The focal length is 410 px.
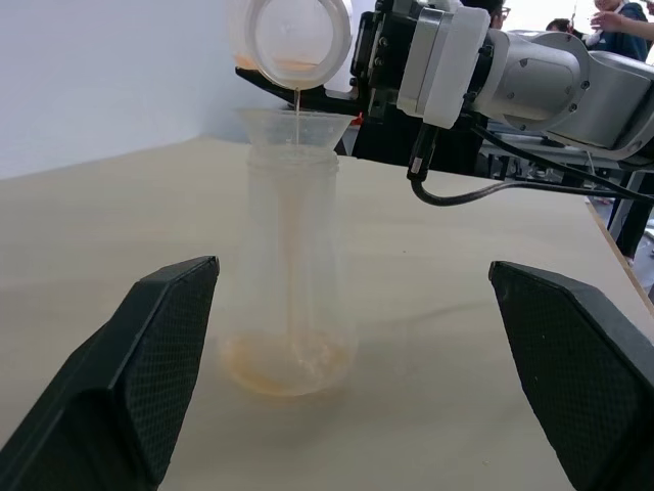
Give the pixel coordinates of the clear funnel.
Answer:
(290, 128)

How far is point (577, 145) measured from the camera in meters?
0.26

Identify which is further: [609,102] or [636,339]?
[609,102]

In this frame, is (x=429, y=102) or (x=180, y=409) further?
(x=429, y=102)

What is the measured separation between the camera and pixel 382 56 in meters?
0.21

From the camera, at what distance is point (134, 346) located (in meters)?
0.06

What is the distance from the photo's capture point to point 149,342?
64mm

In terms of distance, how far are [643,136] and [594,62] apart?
57 millimetres

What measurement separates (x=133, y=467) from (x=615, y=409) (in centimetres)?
7.5

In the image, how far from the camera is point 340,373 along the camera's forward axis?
0.26 metres

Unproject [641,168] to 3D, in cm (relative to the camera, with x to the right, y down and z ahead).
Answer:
(21.5, -5.4, 27.1)

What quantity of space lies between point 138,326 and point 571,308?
7.5 cm

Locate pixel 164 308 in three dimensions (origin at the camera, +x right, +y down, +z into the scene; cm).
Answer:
(-2.8, 1.1, 6.9)

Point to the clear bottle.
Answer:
[294,276]

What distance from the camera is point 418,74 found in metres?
0.20

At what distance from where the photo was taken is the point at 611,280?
0.43 m

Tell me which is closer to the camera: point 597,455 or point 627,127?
point 597,455

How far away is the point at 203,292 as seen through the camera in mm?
91

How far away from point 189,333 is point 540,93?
243mm

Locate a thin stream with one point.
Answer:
(296, 103)
